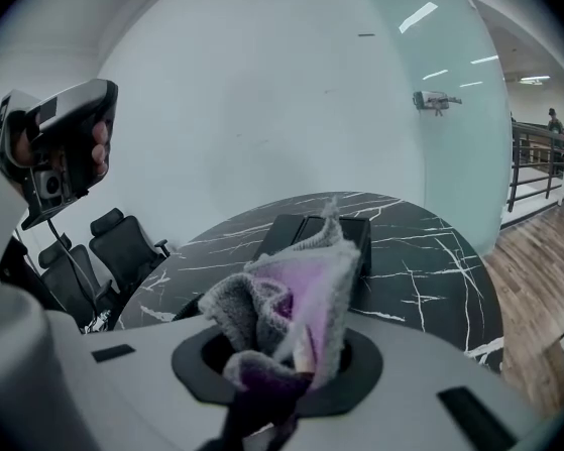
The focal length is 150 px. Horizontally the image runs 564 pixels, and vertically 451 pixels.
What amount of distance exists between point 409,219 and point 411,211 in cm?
4.2

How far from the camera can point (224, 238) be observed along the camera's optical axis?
0.47 m

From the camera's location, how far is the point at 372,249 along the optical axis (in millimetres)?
236

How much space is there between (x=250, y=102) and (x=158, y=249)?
1.45 m

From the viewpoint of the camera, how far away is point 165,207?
1042 mm

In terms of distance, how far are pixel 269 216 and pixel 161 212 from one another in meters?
1.10

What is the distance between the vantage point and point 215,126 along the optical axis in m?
0.74

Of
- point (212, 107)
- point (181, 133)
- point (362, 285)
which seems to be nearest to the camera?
point (362, 285)

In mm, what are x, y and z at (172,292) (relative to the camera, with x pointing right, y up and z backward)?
(-251, -152, -285)

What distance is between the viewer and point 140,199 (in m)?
1.08

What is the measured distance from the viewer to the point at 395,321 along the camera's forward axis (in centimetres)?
12.7

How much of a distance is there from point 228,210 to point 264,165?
368 mm

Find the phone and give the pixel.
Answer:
(295, 232)

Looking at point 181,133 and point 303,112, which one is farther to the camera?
point 181,133

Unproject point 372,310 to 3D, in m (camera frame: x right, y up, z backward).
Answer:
(0.106, -0.098, -0.149)

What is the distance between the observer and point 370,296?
6.54 inches

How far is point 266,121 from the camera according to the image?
2.272ft

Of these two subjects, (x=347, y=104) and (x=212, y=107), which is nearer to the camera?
(x=347, y=104)

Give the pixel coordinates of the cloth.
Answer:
[290, 301]
